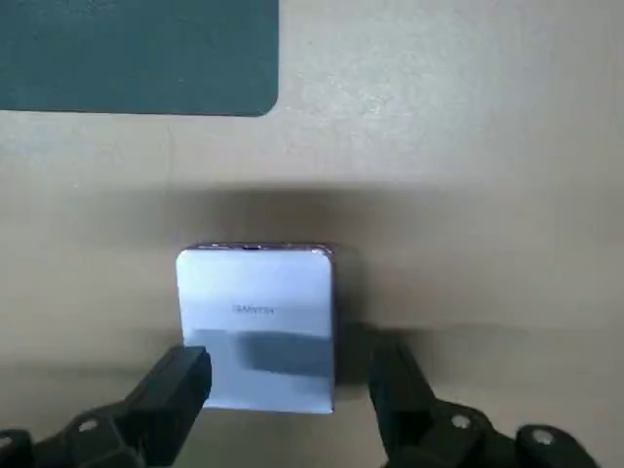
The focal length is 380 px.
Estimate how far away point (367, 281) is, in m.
0.186
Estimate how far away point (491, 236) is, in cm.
17.8
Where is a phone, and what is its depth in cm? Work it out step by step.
Position in the image: (256, 301)
Edges: (255, 243), (255, 409)
Size in pixels = 409 - 243 = 166 px
True size ≈ 8.1 cm
Depth = focal length × true size / size in pixels = 380 × 8.1 / 166 = 18.5 cm
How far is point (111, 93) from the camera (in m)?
0.174
